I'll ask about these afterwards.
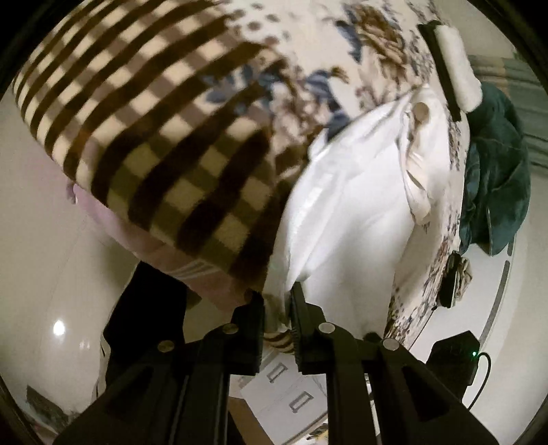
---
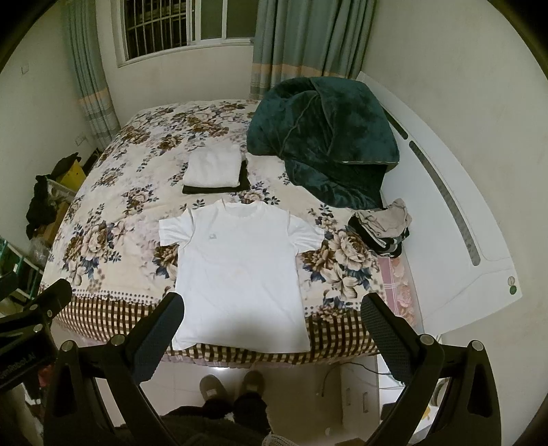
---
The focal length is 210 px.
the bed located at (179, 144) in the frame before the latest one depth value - 4.3 in.
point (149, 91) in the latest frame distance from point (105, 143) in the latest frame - 31.9 in.
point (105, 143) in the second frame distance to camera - 65.4 in.
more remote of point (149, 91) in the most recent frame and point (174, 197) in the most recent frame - Point (149, 91) in the most recent frame.
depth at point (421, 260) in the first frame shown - 14.6 in.
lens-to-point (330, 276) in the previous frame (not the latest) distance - 7.6 in.
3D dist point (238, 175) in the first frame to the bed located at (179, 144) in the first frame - 1.8 in.
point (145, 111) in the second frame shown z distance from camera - 54.4 in.
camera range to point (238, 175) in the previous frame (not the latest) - 5.3 in.
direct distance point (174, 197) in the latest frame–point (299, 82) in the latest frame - 40.9 in.
